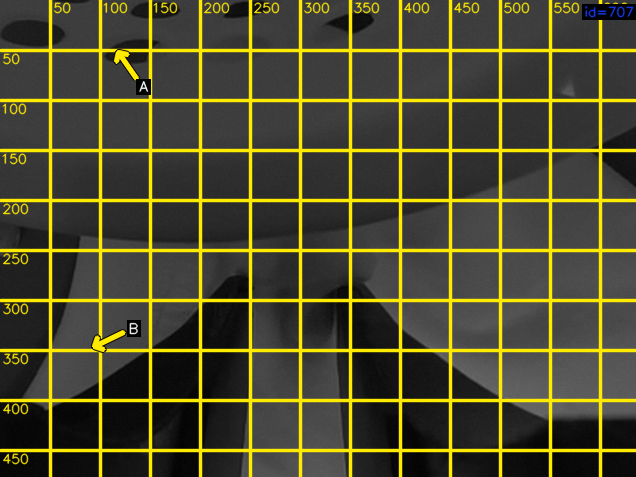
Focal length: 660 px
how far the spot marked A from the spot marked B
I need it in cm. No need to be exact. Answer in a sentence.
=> It comes to 12 cm.
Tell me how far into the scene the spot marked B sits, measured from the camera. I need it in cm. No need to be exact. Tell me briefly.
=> About 18 cm from the camera.
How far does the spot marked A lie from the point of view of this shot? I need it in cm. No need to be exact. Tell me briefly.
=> Roughly 7 cm from the viewpoint.
